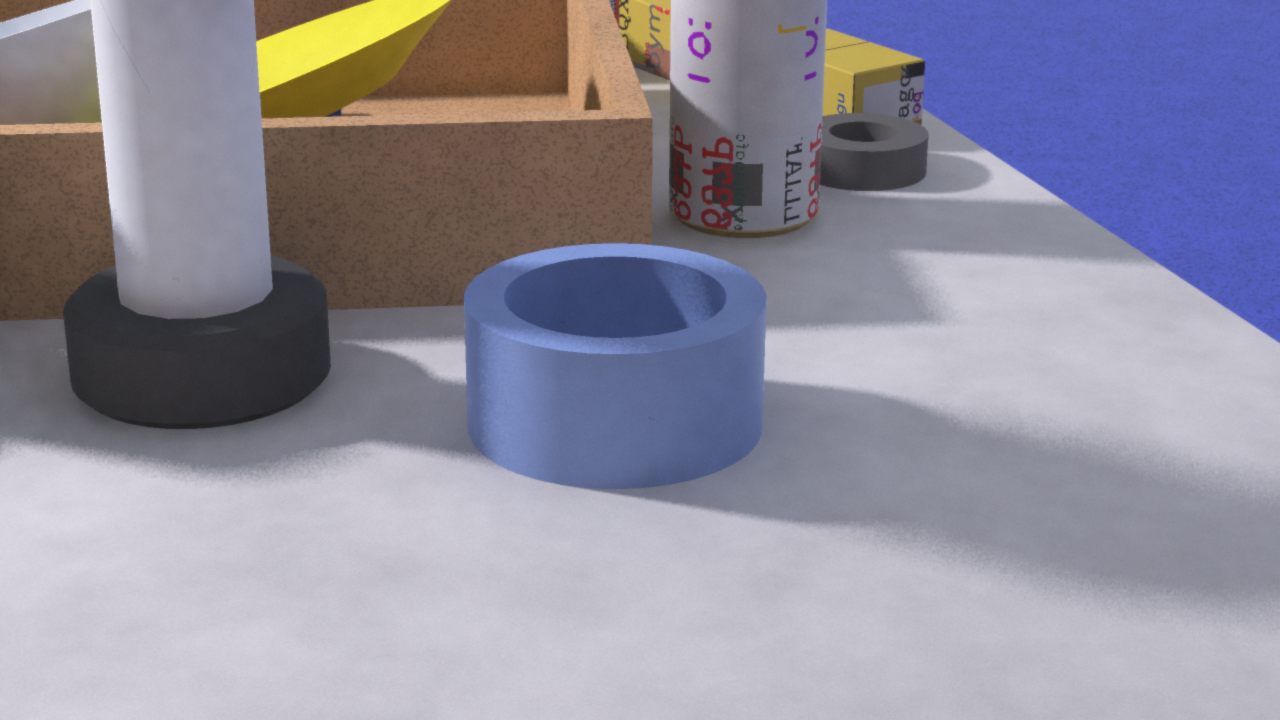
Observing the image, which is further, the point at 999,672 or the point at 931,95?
the point at 931,95

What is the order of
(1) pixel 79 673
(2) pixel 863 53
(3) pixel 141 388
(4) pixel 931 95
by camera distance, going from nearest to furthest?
(1) pixel 79 673 → (3) pixel 141 388 → (2) pixel 863 53 → (4) pixel 931 95

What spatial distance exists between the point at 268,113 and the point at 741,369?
26.3 cm

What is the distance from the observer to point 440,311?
861 mm

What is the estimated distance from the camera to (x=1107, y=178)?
3.631 metres

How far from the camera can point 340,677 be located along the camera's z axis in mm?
609

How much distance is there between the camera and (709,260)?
2.550 ft

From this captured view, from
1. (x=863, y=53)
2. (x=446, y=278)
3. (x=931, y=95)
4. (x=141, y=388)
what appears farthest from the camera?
(x=931, y=95)

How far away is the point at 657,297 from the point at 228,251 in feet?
0.497

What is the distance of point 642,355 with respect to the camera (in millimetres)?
700

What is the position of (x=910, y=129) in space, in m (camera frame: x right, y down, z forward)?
(0.126, -0.108, 1.022)

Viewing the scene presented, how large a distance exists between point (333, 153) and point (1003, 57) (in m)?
3.626

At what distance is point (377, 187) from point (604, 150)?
8.9cm

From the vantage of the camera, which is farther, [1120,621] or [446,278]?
[446,278]

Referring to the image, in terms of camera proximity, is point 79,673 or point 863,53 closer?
point 79,673

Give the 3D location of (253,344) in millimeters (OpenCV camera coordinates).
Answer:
(-132, -5, 751)

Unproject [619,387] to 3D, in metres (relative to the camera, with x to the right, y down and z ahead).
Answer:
(-0.007, 0.009, 0.703)

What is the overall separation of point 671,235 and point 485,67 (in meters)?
0.226

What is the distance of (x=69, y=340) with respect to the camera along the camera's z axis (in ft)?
2.520

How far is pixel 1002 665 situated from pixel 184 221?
1.040ft

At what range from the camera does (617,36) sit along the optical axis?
0.957m

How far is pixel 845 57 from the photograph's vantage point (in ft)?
3.500

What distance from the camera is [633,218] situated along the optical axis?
33.86 inches
